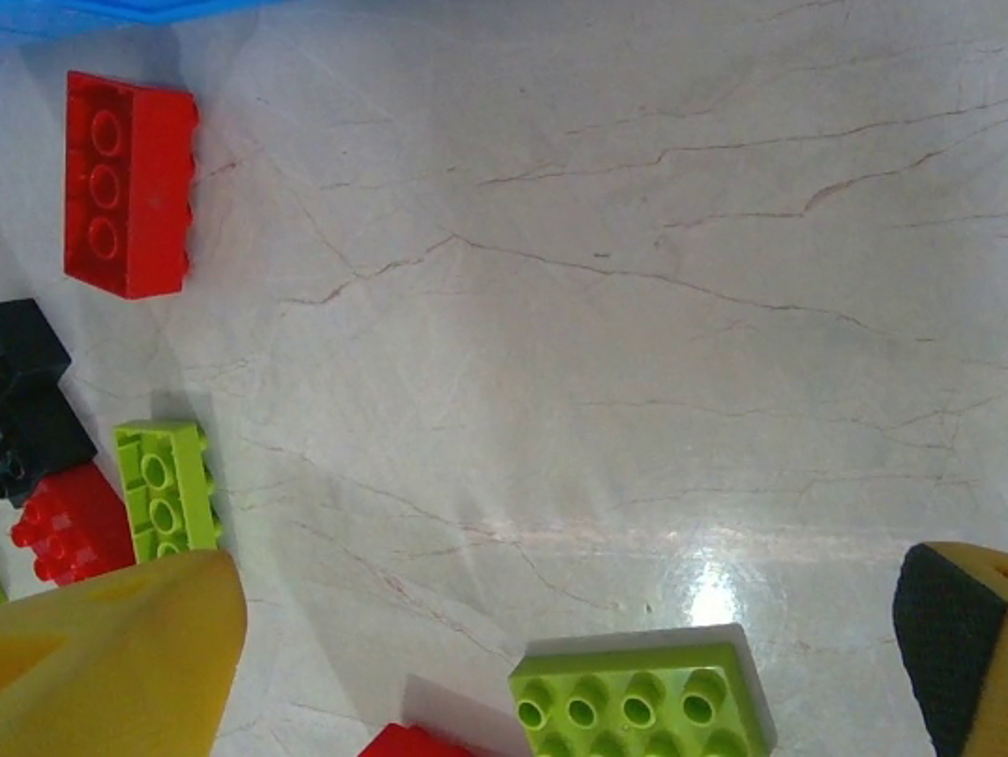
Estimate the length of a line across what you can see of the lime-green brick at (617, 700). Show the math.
Physical size ≈ 6.2 cm
Endpoints: (516, 700), (752, 700)
Apparent size = 752 - 516 = 236 px
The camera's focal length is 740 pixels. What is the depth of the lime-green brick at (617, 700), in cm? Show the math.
Distance from the camera = focal length * physical size / apparent size = 740 * 6.2 / 236 = 19.4 cm
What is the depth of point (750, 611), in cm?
18.0
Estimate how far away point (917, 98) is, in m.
0.147
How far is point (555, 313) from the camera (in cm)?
18.9
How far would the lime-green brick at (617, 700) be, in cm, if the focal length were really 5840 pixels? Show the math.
Distance from the camera = focal length * physical size / apparent size = 5840 * 6.2 / 236 = 153.4 cm
